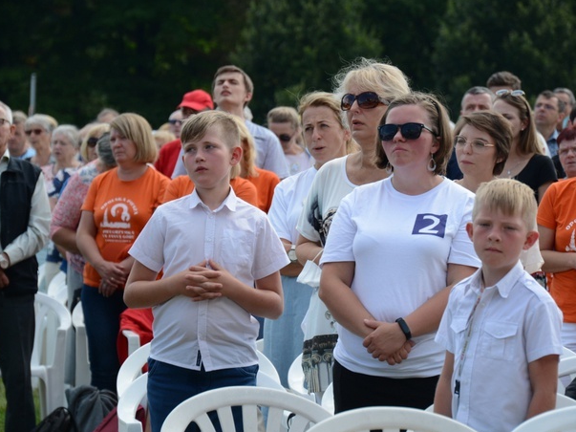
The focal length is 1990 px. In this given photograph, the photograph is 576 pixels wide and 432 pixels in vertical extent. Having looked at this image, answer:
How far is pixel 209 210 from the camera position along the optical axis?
8.23m

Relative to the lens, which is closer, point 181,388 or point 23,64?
point 181,388

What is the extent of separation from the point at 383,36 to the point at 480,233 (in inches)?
2209

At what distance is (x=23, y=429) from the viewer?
1261 centimetres

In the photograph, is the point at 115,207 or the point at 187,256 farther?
the point at 115,207

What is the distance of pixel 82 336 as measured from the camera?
14286 mm

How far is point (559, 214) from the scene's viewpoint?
10.5 metres

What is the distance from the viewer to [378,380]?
7301 mm

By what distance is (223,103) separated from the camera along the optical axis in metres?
15.2

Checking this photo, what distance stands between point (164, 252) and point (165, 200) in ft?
10.3

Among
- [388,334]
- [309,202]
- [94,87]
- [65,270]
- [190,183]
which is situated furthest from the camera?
[94,87]

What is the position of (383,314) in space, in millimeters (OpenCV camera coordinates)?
(348, 361, 7250)

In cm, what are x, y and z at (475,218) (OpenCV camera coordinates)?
(60, 1, 641)

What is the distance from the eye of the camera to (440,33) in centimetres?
5157

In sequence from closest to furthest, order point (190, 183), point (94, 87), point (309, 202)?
1. point (309, 202)
2. point (190, 183)
3. point (94, 87)

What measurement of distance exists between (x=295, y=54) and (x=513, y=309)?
44048mm

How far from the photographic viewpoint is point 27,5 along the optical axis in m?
62.2

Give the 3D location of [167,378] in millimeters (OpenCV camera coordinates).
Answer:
(-487, 655, 8045)

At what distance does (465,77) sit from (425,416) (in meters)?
43.3

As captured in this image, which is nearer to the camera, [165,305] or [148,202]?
[165,305]

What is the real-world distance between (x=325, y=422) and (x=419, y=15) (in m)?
55.7

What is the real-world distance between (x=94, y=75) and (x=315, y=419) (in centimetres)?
5666

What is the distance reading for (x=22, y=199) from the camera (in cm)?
1258
